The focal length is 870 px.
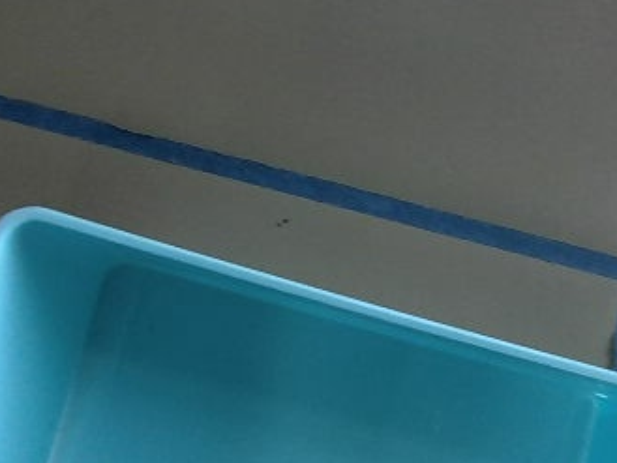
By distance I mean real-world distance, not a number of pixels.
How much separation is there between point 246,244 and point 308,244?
1.06 inches

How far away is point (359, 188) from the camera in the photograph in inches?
15.32

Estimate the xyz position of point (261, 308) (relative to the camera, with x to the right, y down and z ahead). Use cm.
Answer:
(-2.0, 3.4, 38.3)

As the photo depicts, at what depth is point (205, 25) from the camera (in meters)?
0.397

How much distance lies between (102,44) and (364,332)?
0.171 metres

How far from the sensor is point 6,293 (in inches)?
11.66

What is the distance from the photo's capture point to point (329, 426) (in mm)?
377

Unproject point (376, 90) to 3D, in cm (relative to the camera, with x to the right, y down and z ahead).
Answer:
(3.1, -6.3, 39.2)

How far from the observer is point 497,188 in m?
0.387

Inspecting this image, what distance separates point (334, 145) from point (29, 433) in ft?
0.566

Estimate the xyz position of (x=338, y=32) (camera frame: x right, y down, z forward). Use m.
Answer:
(0.014, -0.090, 0.395)

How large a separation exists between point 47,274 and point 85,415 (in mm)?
86

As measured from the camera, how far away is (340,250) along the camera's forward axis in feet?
1.269

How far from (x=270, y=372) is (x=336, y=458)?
47mm

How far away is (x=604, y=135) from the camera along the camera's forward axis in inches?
15.24

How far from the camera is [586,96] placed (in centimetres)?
38.9

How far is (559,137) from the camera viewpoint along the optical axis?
0.388 meters

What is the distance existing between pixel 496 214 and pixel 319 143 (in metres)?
0.086
